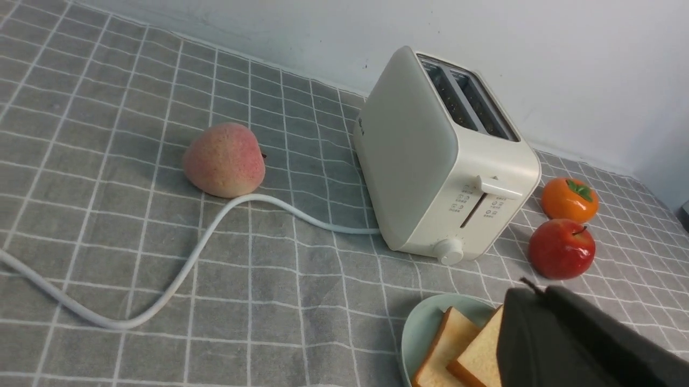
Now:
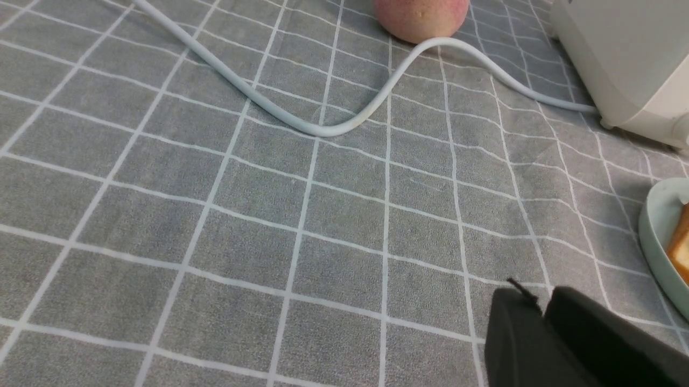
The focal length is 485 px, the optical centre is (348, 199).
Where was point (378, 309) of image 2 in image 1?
out of view
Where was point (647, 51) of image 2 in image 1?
[409, 192]
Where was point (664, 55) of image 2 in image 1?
[419, 199]
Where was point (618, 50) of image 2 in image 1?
[393, 186]
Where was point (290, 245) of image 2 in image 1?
out of view
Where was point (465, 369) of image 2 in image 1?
out of view
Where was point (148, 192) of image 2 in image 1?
out of view
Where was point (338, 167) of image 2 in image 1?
[142, 357]
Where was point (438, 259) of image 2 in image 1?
out of view
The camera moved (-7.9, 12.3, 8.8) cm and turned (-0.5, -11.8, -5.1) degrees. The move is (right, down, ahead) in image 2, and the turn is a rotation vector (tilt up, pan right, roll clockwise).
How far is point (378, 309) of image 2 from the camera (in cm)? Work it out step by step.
In image 1: out of view, so can't triangulate
Depth by eye: about 24.0 cm
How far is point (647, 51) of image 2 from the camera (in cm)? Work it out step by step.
In image 1: (409, 192)
Lens distortion: small
Without the rotation = (409, 192) rotated by (0.5, 11.8, 5.1) degrees = (515, 198)
Disparity in y = 198 - 51 = 147 px
Pixels from centre = 198 - 199 = -1 px
Depth = (focal length * move down - pixels from centre * move ahead) / disparity = (485 * 12.3 - (-1) * 8.8) / 147 = (5965.5 - (-8.8)) / 147 = 5974.3 / 147 = 40.6 cm
